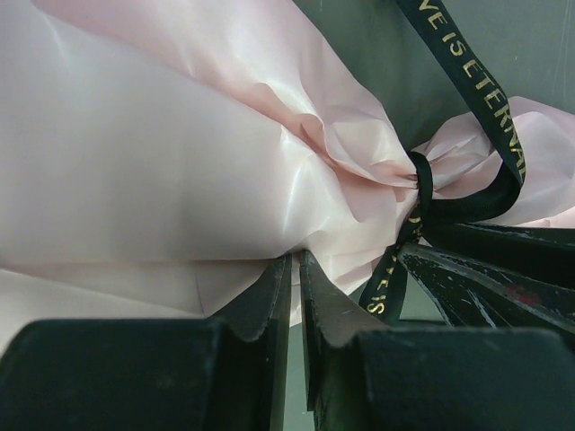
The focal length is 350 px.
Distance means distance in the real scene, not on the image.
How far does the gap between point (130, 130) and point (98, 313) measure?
7.0 cm

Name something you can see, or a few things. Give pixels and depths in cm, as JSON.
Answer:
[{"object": "pink paper", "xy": [162, 153], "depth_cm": 12.4}]

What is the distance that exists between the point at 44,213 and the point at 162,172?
4.3 cm

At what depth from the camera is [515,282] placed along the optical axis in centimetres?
13.2

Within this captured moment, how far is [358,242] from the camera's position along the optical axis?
0.500 ft

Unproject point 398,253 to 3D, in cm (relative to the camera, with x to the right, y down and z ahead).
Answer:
(5.3, 1.9, 17.6)

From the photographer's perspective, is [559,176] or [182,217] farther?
[559,176]

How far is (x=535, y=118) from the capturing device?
0.559 ft

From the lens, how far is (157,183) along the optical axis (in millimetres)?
125

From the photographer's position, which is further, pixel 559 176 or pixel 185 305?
pixel 559 176

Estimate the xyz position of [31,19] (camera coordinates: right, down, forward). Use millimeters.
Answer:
(-82, -62, 110)

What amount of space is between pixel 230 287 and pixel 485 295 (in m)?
0.10

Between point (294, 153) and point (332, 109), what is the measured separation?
0.121 feet

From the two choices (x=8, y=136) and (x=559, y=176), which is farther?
(x=559, y=176)

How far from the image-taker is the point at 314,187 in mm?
127

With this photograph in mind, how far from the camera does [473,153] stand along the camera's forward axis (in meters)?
0.17

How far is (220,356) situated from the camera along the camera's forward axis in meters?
0.04

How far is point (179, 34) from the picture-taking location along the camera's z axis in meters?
0.12
